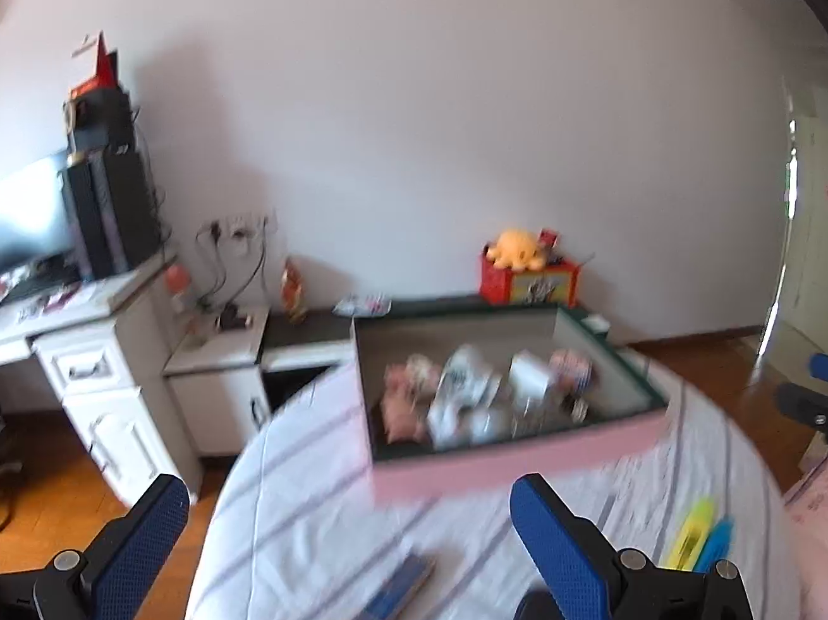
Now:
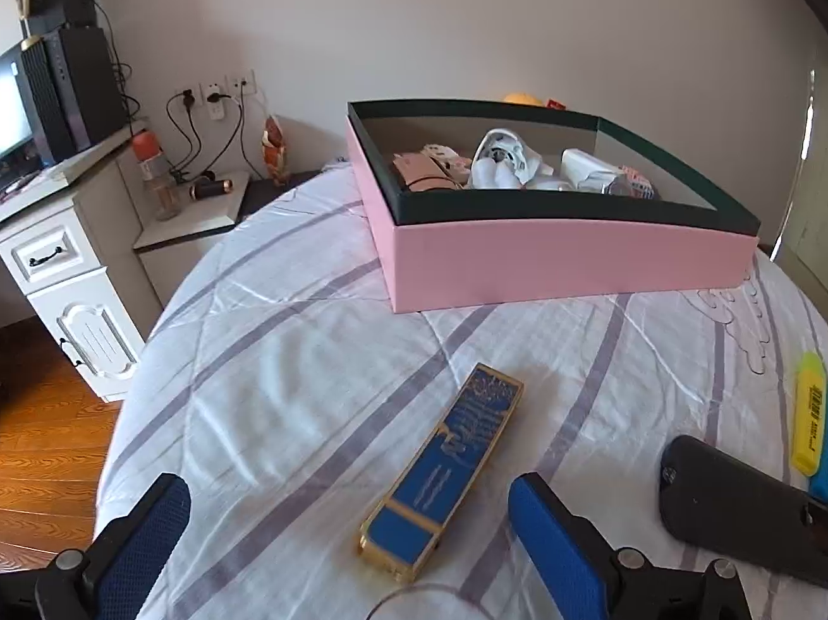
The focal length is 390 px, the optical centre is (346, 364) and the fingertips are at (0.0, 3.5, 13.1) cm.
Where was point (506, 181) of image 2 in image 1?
[449, 424]
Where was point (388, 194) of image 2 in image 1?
[370, 436]
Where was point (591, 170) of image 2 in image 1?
[530, 380]
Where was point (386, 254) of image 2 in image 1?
[369, 471]
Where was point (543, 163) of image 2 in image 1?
[493, 375]
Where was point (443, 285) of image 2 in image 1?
[404, 489]
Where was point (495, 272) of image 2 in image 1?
[436, 484]
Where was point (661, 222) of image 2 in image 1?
[572, 430]
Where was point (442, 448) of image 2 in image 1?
[389, 589]
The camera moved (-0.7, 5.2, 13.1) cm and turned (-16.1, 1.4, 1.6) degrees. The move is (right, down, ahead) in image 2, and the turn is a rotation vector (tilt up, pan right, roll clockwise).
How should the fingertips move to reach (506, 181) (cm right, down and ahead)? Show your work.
In image 1: (449, 424)
Lens distortion: too large to triangulate
Depth ~ 16.8 cm
Right of the camera ~ 8.0 cm
Down from the camera ~ -9.2 cm
From the fingertips = (right, down, depth) - fingertips = (8.0, -9.2, 16.8) - (0.0, 3.5, 13.1) = (8.0, -12.7, 3.7) cm
Between the fingers? no
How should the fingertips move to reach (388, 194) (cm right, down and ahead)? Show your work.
In image 1: (370, 436)
Lens distortion: too large to triangulate
Depth ~ 15.7 cm
Right of the camera ~ 1.8 cm
Down from the camera ~ -7.4 cm
From the fingertips = (right, down, depth) - fingertips = (1.8, -7.4, 15.7) - (0.0, 3.5, 13.1) = (1.8, -10.9, 2.6) cm
Between the fingers? no
